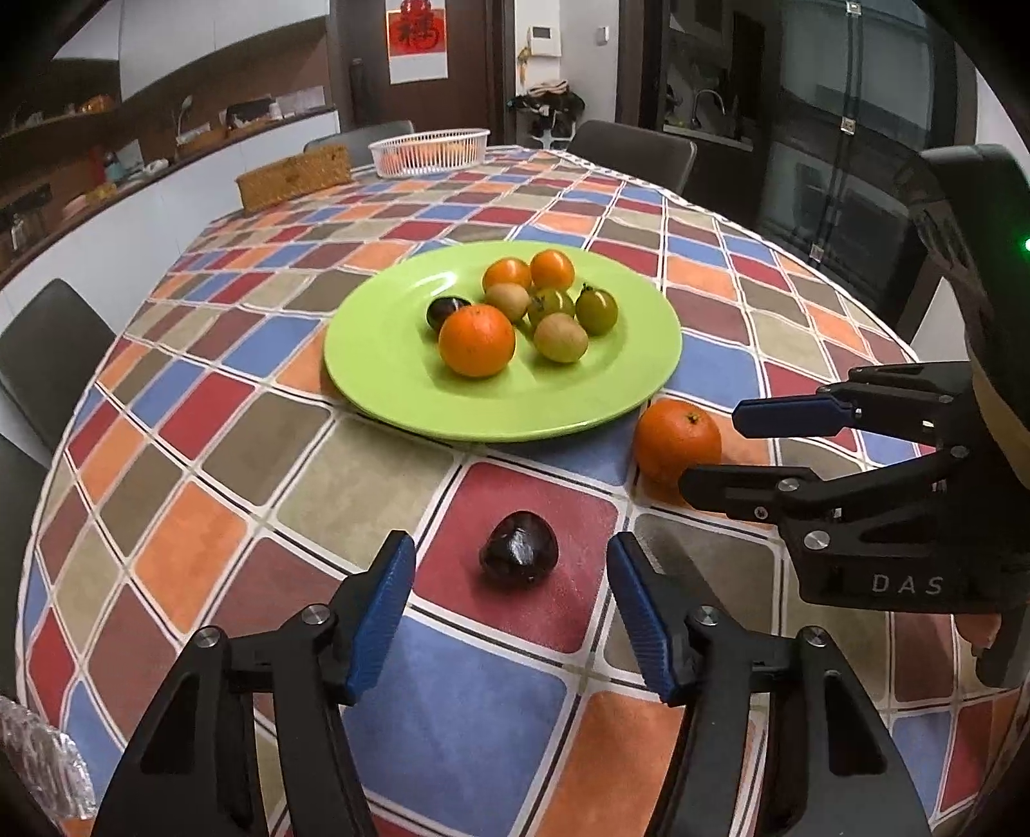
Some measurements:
Q: Which direction, left or right as seen by the camera, moves the loose orange @ (x=676, y=438) horizontally farther from the loose dark plum?
A: right
Q: If a scanner bar swept this photo starting at its right side, which would it pass over sooner, the loose orange @ (x=676, y=438) or the loose dark plum?
A: the loose orange
